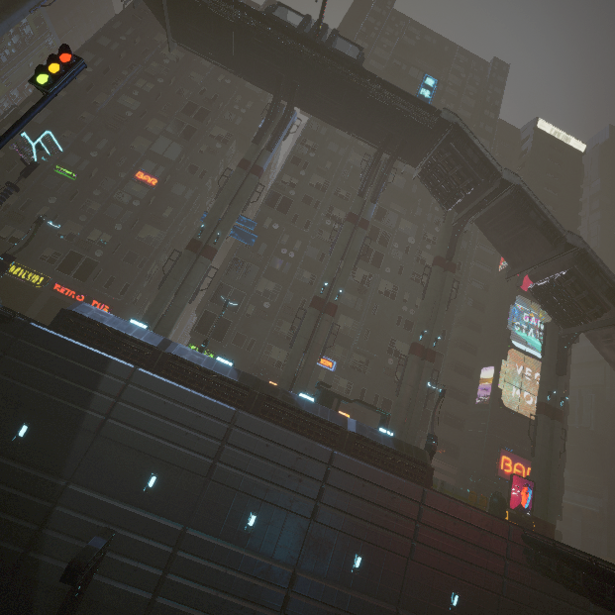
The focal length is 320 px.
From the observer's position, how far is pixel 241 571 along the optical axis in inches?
615

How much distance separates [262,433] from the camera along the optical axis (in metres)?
17.7

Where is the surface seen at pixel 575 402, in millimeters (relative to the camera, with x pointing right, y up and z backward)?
(45644, -16214, -54533)

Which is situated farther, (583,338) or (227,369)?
(583,338)

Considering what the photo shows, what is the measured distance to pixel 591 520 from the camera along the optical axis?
156ft

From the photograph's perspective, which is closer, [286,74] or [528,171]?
[286,74]

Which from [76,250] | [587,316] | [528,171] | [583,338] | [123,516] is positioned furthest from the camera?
[583,338]

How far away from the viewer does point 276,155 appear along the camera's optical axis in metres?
65.0

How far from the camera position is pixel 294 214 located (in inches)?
1402

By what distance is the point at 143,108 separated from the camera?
33.4 metres

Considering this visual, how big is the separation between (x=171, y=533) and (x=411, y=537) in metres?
12.8

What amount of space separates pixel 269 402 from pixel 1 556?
13.3 metres

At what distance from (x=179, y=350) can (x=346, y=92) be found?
2457 centimetres

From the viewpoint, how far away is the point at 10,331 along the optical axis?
16235 mm

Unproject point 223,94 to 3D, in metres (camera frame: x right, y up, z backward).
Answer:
(-9.74, 24.56, -36.38)

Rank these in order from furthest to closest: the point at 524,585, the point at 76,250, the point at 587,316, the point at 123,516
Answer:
the point at 76,250 → the point at 587,316 → the point at 524,585 → the point at 123,516

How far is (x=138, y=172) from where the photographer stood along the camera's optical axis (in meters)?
31.0

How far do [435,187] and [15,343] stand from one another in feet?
103

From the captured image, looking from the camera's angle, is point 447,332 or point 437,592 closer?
point 437,592

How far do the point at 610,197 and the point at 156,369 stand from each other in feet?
309

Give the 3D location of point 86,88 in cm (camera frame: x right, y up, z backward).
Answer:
(-2336, 2311, -3314)

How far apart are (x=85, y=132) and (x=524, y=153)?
192ft

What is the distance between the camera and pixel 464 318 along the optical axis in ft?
131
